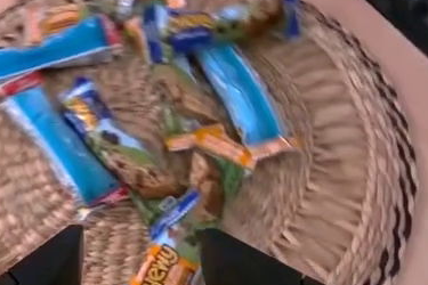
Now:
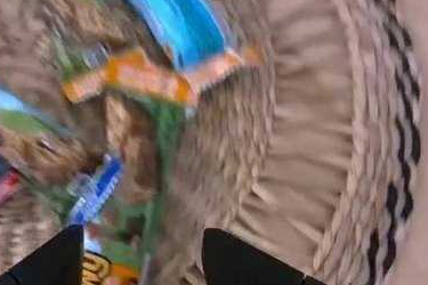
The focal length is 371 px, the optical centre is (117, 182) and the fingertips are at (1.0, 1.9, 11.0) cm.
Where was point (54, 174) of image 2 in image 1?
[152, 193]
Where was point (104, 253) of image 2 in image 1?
[176, 248]
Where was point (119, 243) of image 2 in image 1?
[187, 244]
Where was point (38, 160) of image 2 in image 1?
[144, 181]
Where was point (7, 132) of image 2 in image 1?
[128, 160]
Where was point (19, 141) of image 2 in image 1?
[135, 168]
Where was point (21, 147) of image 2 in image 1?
[135, 171]
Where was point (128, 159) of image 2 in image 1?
[202, 193]
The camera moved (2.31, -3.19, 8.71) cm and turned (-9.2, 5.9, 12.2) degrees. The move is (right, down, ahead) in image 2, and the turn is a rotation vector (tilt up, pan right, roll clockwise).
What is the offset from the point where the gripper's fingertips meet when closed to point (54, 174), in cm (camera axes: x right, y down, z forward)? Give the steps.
Match in image 1: (152, 193)
Lens distortion: small
With the camera's turn undone = (152, 193) rotated by (9.2, -5.9, -12.2) degrees = (109, 130)
Shift in x = 109 - 54 = 55 px
Pixels from centre = 109 - 117 = -8 px
Depth = (focal length * move right - pixels from centre * move ahead) / shift = (371 * 2.31 - (-8) * 8.71) / 55 = (857.01 - (-69.68)) / 55 = 926.69 / 55 = 16.8 cm
Right of the camera = (x - centre x) * depth / focal length = (54 - 117) * 16.8 / 371 = -2.9 cm
Down from the camera = (y - centre y) * depth / focal length = (174 - 182) * 16.8 / 371 = -0.4 cm
From the fingertips = (right, down, depth) - fingertips = (-2.9, -0.4, 16.8) - (1.0, 1.9, 11.0) = (-3.9, -2.3, 5.8) cm
Would closing now pinch that exact spot? no
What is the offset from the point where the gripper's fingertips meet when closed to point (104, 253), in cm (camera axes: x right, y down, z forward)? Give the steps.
Match in image 1: (176, 248)
Lens distortion: small
With the camera's turn undone = (176, 248) rotated by (9.2, -5.9, -12.2) degrees = (143, 178)
Shift in y = 178 - 253 = -75 px
Pixels from centre = 178 - 182 = -4 px
Depth = (focal length * move down - pixels from centre * move ahead) / shift = (371 * (-3.19) - (-4) * 8.71) / (-75) = (-1183.49 - (-34.84)) / (-75) = -1148.65 / (-75) = 15.3 cm
Right of the camera = (x - centre x) * depth / focal length = (104 - 117) * 15.3 / 371 = -0.5 cm
Down from the camera = (y - centre y) * depth / focal length = (253 - 182) * 15.3 / 371 = 2.9 cm
From the fingertips = (right, down, depth) - fingertips = (-0.5, 2.9, 15.3) - (1.0, 1.9, 11.0) = (-1.5, 1.0, 4.3) cm
Would closing now pinch that exact spot? no
